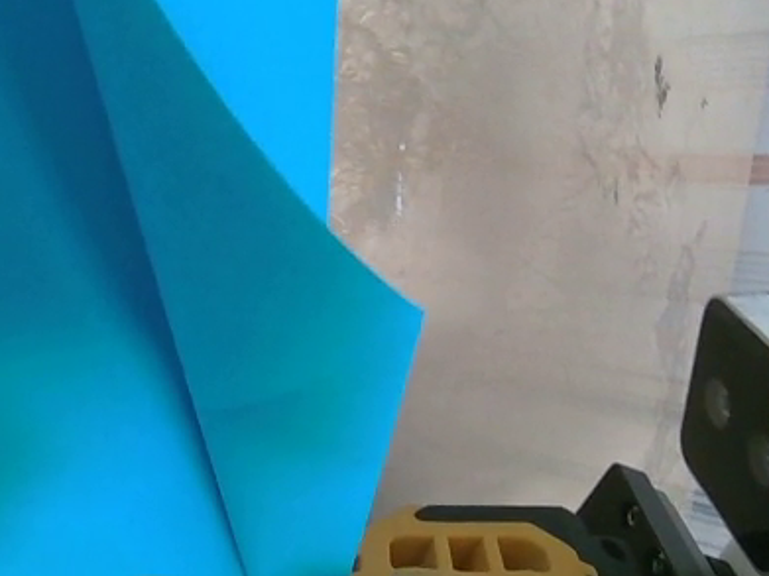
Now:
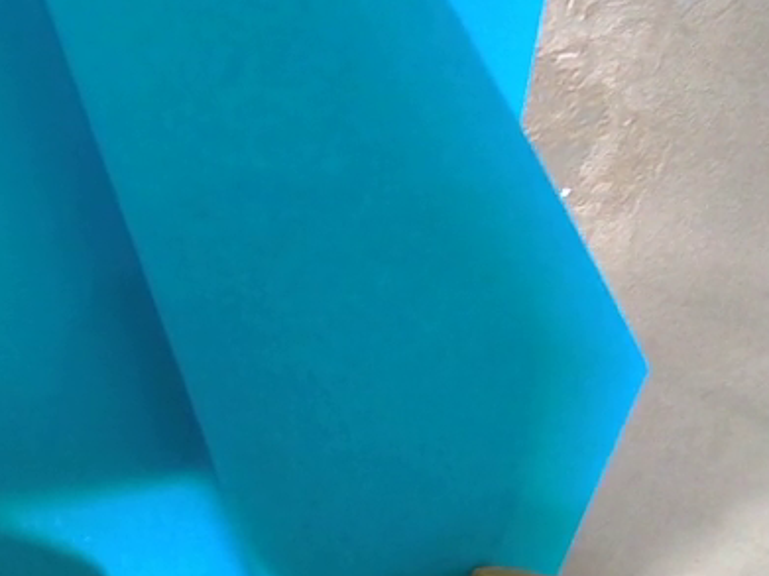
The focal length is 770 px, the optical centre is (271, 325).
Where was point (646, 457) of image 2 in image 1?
[466, 372]
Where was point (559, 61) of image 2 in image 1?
[394, 57]
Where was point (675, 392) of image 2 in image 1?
[479, 323]
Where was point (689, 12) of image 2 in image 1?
[460, 44]
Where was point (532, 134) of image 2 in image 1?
[382, 100]
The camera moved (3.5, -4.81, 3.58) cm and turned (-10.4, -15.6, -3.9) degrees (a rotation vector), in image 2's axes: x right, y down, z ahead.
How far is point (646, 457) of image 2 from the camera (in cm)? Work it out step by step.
Same point in image 1: (466, 372)
Lens distortion: small
Without the rotation = (466, 372) rotated by (10.4, 15.6, 3.9) degrees = (715, 251)
Shift in y = 251 - 457 = -206 px
Pixels from centre = 251 - 325 = -74 px
Depth = (focal length * move down - pixels from centre * move ahead) / shift = (770 * (-4.81) - (-74) * 3.58) / (-206) = (-3703.7 - (-264.92)) / (-206) = -3438.78 / (-206) = 16.7 cm
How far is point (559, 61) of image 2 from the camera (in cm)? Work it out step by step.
Same point in image 1: (394, 57)
Lens distortion: small
Without the rotation = (394, 57) rotated by (10.4, 15.6, 3.9) degrees = (676, -130)
Shift in y = -130 - 61 = -191 px
Pixels from centre = -130 - 325 = -455 px
Depth = (focal length * move down - pixels from centre * move ahead) / shift = (770 * (-4.81) - (-455) * 3.58) / (-191) = (-3703.7 - (-1628.9)) / (-191) = -2074.8 / (-191) = 10.9 cm
